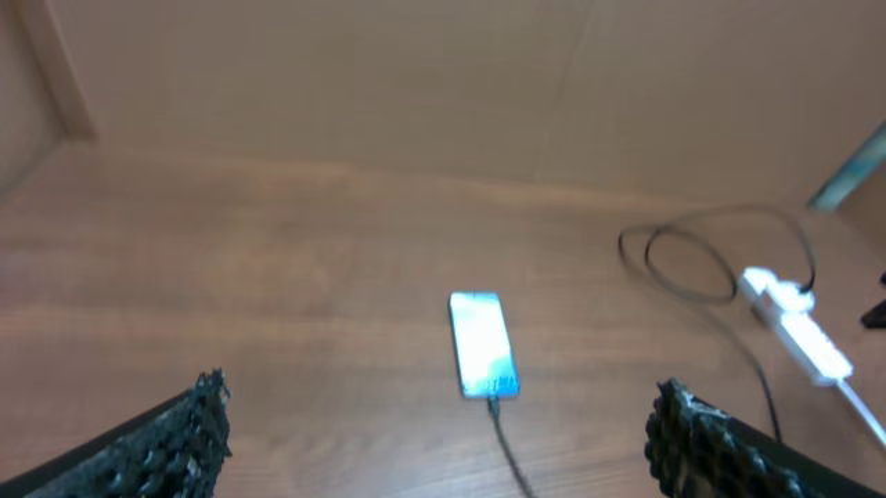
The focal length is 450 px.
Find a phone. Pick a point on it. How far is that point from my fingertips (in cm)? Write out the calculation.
Where the fingertips would meet: at (440, 409), depth ≈ 9.5 cm
Phone: at (487, 367), depth ≈ 57.8 cm
Forward = object depth − fingertip depth = 57.8 − 9.5 = 48.3 cm
Right of the fingertips ≈ 5.7 cm
Down from the fingertips ≈ 11.7 cm
Distance = √(forward² + right² + down²) = √(48.3² + 5.7² + 11.7²) = 50.0 cm
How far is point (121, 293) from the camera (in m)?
0.580
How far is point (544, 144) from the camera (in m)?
0.879
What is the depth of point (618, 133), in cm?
87.5
